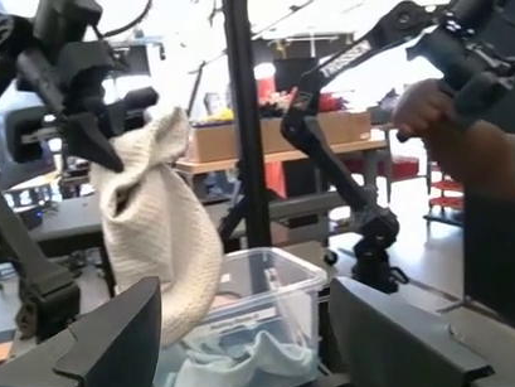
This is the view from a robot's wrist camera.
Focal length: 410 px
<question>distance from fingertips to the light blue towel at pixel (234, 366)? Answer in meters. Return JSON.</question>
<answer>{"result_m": 0.390}</answer>
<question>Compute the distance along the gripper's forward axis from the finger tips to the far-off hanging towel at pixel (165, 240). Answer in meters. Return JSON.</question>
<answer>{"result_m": 0.293}</answer>
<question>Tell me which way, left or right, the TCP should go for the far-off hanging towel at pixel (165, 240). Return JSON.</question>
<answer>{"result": "left"}</answer>
